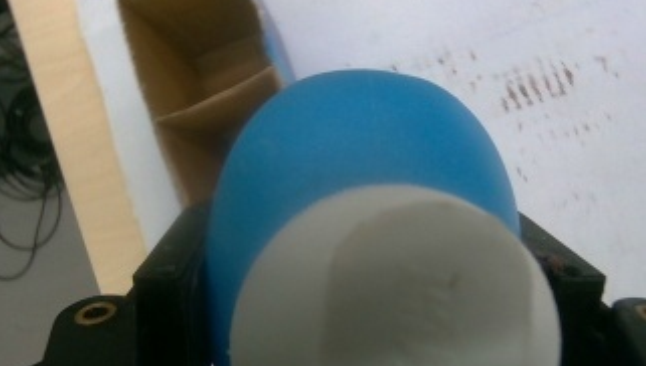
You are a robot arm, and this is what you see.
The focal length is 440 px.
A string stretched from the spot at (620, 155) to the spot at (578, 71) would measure 94 mm.
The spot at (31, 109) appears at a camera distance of 1206 mm.
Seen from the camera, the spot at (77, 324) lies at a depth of 64 mm.
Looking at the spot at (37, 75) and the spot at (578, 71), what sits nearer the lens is the spot at (578, 71).
